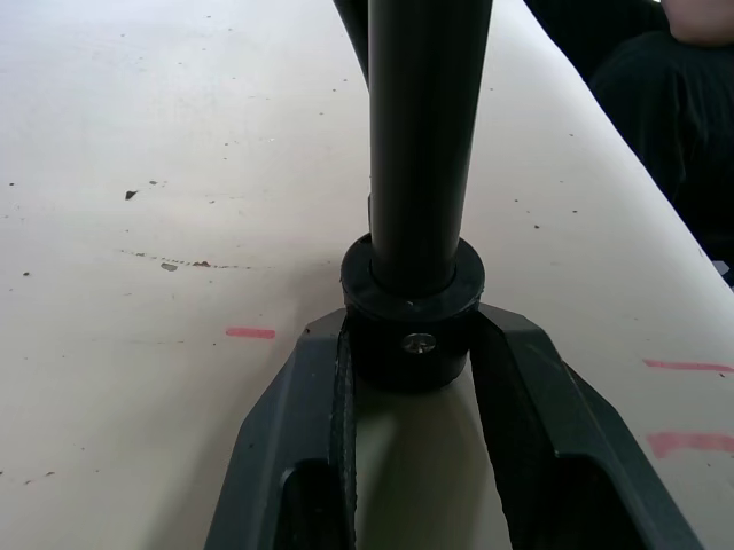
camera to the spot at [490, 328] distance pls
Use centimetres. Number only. 8.1
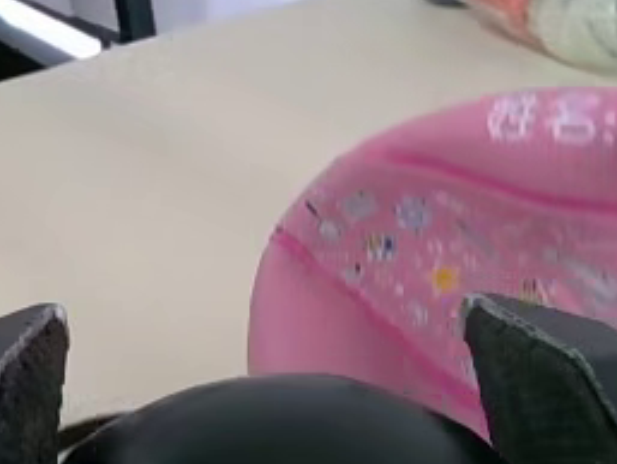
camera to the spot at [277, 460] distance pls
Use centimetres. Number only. 7.4
